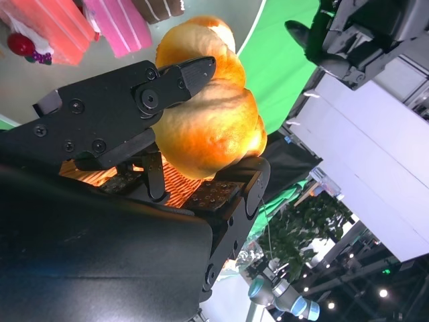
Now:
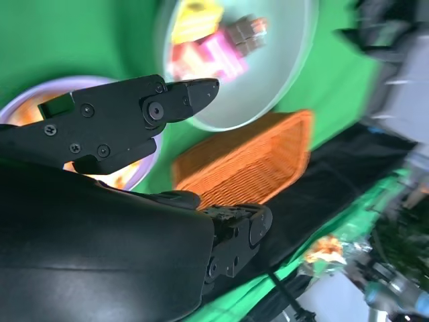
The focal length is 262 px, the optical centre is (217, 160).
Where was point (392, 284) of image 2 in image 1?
[275, 289]
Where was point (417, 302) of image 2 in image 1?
[293, 306]
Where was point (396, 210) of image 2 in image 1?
[287, 206]
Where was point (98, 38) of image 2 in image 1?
out of view
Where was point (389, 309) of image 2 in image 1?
[267, 302]
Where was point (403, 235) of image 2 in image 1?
[288, 228]
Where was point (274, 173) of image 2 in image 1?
[179, 185]
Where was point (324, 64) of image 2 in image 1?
[263, 64]
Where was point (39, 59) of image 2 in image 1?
out of view
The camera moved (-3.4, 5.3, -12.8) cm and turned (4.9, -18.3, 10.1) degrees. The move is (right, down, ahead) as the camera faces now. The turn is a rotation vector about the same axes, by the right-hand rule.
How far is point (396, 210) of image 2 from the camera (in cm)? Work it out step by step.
Same point in image 1: (287, 206)
Lens distortion: small
Corrected for the turn = (287, 206) rotated by (-4.9, 18.3, -10.1) degrees = (402, 215)
Disparity in x = 402 - 396 = 6 px, too small to triangulate
Depth by eye ~ 431.9 cm
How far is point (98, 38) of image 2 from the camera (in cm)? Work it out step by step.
Same point in image 1: out of view, so can't triangulate
Depth by eye ~ 28.3 cm
